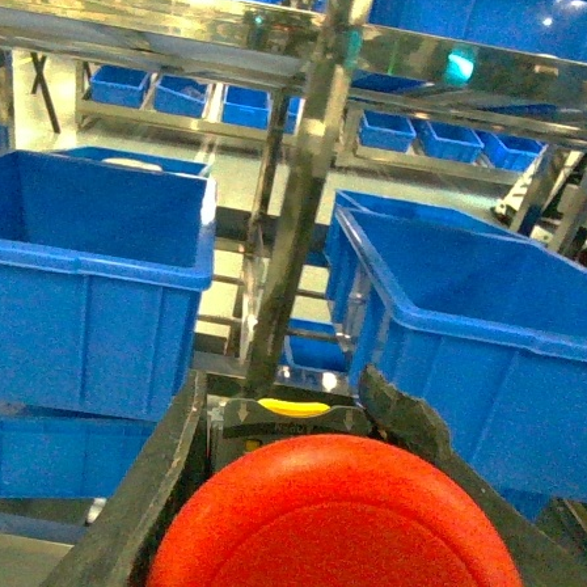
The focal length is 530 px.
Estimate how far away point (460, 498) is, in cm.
6.2
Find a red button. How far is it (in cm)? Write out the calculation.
Location: (333, 515)
Opposite edges: (180, 510), (481, 510)
Span in the image = 481 - 180 = 301 px
Actual span ~ 3.6 cm
Distance from the camera = focal length * actual span / span in the image = 530 * 3.6 / 301 = 6.3 cm
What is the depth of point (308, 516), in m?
0.06
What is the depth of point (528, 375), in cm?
48.5
